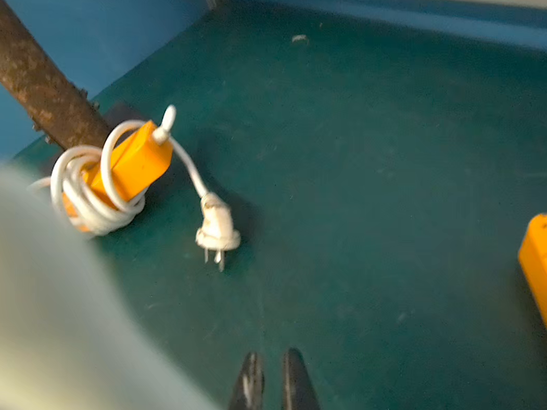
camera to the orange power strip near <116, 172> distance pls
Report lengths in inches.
12.2 inches
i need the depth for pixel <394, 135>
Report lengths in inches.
12.6 inches
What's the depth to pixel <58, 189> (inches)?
11.8 inches
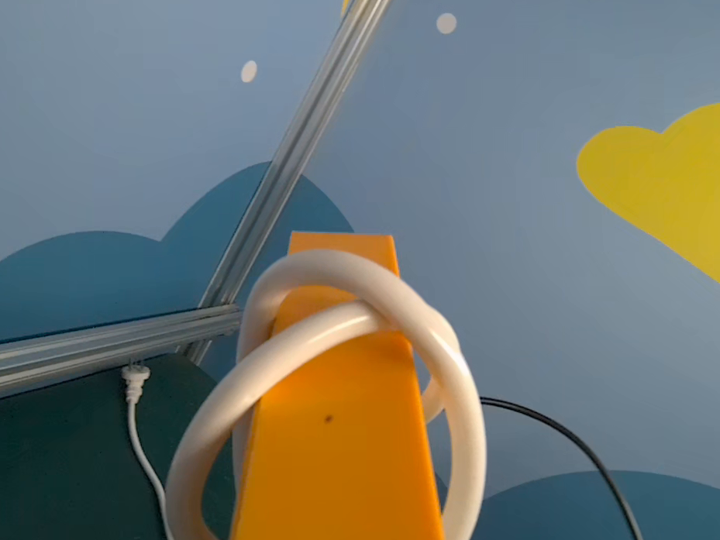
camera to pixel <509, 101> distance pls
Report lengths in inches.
25.9 inches
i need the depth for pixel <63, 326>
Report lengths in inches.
21.9 inches
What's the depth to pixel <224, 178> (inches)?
26.0 inches
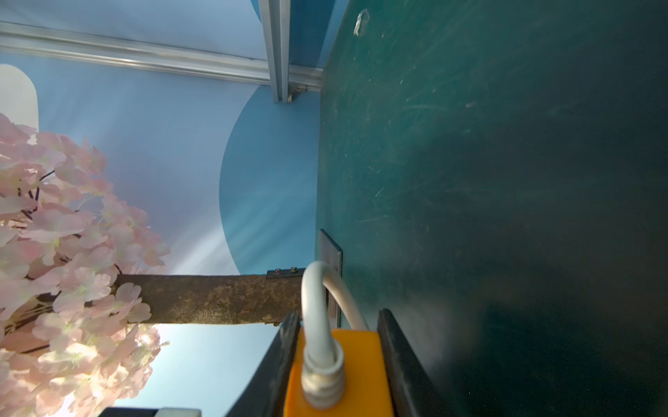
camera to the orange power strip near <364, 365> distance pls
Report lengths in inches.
2.9 inches
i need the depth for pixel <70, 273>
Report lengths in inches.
9.0 inches
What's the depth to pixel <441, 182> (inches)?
3.9 inches
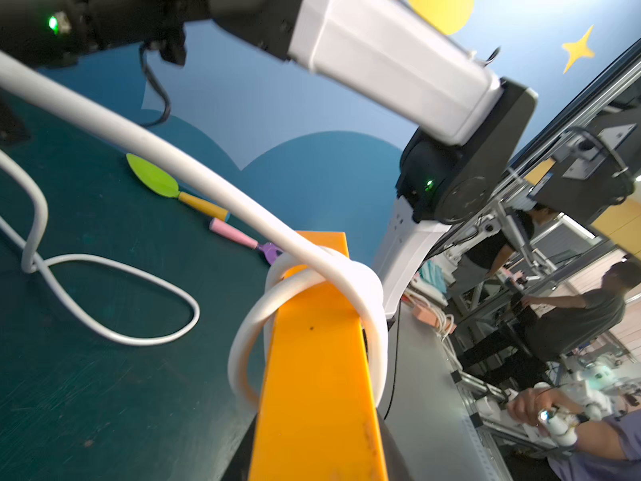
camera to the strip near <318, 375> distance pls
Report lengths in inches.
3.1 inches
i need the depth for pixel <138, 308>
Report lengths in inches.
13.6 inches
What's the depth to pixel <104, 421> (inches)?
10.0 inches
